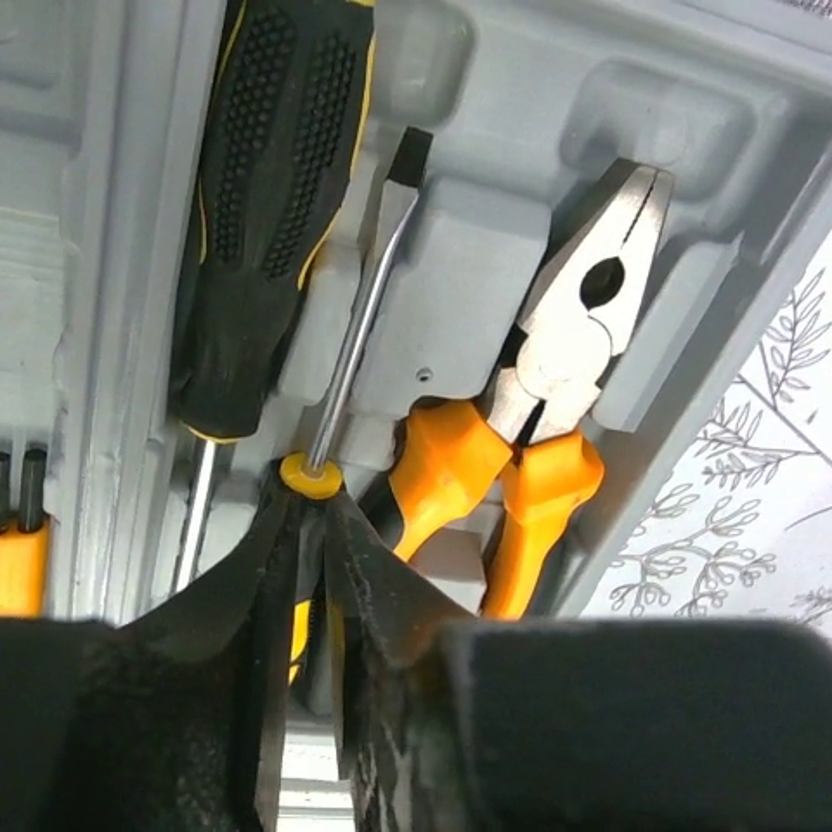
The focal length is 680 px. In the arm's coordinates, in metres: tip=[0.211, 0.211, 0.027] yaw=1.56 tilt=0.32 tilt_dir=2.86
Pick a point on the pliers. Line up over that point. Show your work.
Pliers: at (519, 434)
Where the gripper would land: (311, 505)
Gap right in the image ≈ 0.046 m
Gap up in the image ≈ 0.013 m
Image right, in the arm's axes = (cos(yaw), sin(yaw)) = (cos(1.56), sin(1.56)) = (0.011, 1.000)
Image up, in the arm's axes = (-sin(yaw), cos(yaw)) = (-1.000, 0.011)
Move = gap right × image right + gap up × image up = 0.046 × (0.011, 1.000) + 0.013 × (-1.000, 0.011) = (-0.012, 0.046) m
New position = tip + move = (0.211, 0.211) + (-0.012, 0.046) = (0.199, 0.257) m
Length of the move = √((-0.012)² + 0.046²) = 0.048 m
Lined up before the move (within 0.02 m)? 0.048 ≥ 0.02, so no
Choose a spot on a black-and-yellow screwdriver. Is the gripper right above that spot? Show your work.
Black-and-yellow screwdriver: at (292, 94)
Where the gripper would land: (311, 505)
Gap right in the image ≈ -0.004 m
Gap up in the image ≈ 0.084 m
Image right, in the arm's axes = (cos(yaw), sin(yaw)) = (cos(1.56), sin(1.56)) = (0.011, 1.000)
Image up, in the arm's axes = (-sin(yaw), cos(yaw)) = (-1.000, 0.011)
Move = gap right × image right + gap up × image up = -0.004 × (0.011, 1.000) + 0.084 × (-1.000, 0.011) = (-0.084, -0.003) m
New position = tip + move = (0.211, 0.211) + (-0.084, -0.003) = (0.127, 0.208) m
Length of the move = √((-0.084)² + (-0.003)²) = 0.084 m
Lined up (within 0.02 m)? 0.084 ≥ 0.02, so no
